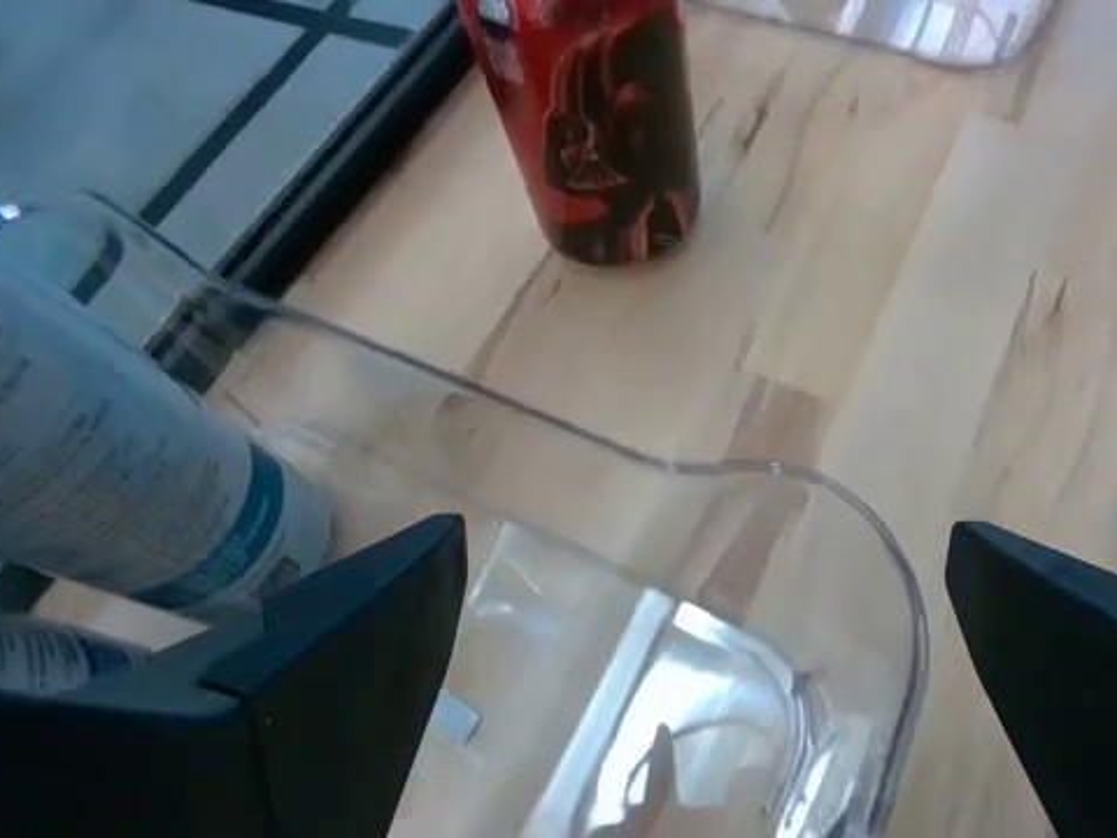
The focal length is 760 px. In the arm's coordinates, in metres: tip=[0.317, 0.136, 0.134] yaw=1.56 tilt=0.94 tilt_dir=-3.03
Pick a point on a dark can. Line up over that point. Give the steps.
Dark can: at (580, 59)
Spot straight below the gripper: (755, 734)
Gap right in the image ≈ -0.030 m
Gap up in the image ≈ 0.157 m
Image right, in the arm's axes = (cos(yaw), sin(yaw)) = (cos(1.56), sin(1.56)) = (0.011, 1.000)
Image up, in the arm's axes = (-sin(yaw), cos(yaw)) = (-1.000, 0.011)
Move = gap right · image right + gap up · image up = -0.030 · (0.011, 1.000) + 0.157 · (-1.000, 0.011) = (-0.157, -0.028) m
New position = tip + move = (0.317, 0.136) + (-0.157, -0.028) = (0.160, 0.108) m
Length of the move = √((-0.157)² + (-0.028)²) = 0.159 m
Already lined up (within 0.02 m)? 0.159 ≥ 0.02, so no
